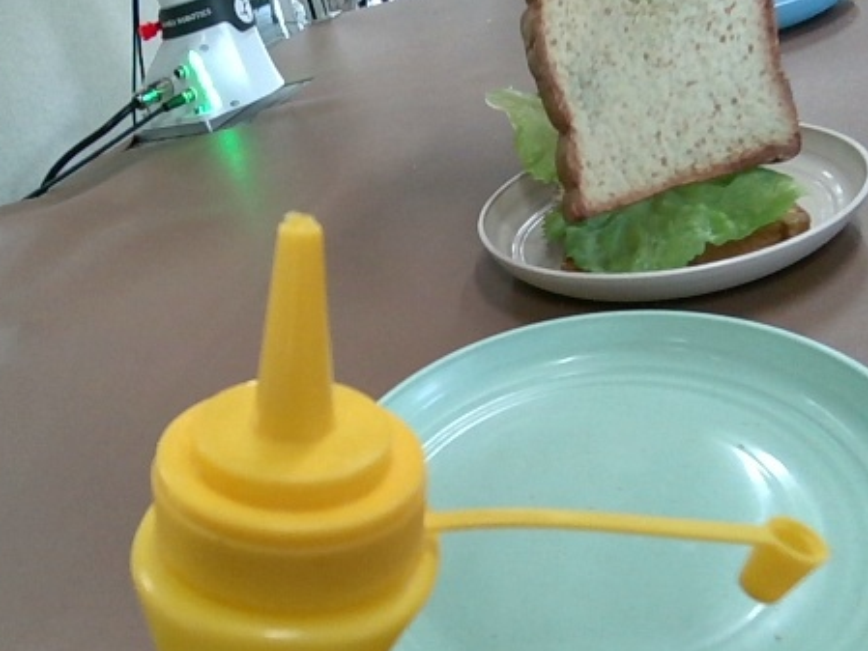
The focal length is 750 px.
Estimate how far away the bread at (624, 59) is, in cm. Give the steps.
Actual size ~ 10.9 cm
Opposite edges: (535, 78), (774, 30)
Apparent size = sqrt((774 - 535)**2 + (78 - 30)**2) = 244 px
Depth = focal length * actual size / apparent size = 750 * 10.9 / 244 = 33.5 cm
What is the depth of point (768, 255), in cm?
33.2
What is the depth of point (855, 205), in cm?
33.9
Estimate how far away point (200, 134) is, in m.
0.986
